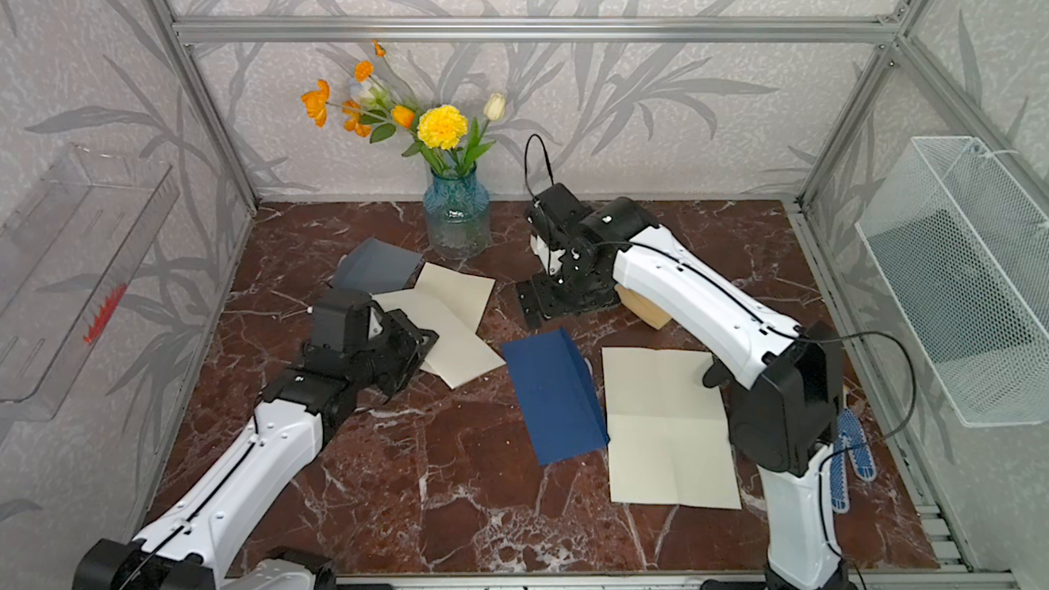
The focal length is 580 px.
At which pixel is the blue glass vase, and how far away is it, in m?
(456, 210), 1.048 m
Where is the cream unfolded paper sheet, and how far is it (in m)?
(670, 456), 0.889 m
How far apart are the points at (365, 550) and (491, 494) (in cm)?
18.9
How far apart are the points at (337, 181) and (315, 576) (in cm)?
79.7
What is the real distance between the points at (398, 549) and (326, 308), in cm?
39.0
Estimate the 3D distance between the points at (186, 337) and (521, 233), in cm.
64.6
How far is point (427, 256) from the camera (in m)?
1.14
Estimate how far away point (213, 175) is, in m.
1.14
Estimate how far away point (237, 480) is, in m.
0.49
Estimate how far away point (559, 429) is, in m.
0.91
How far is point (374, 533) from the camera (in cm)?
81.9
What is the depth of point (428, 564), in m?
0.80
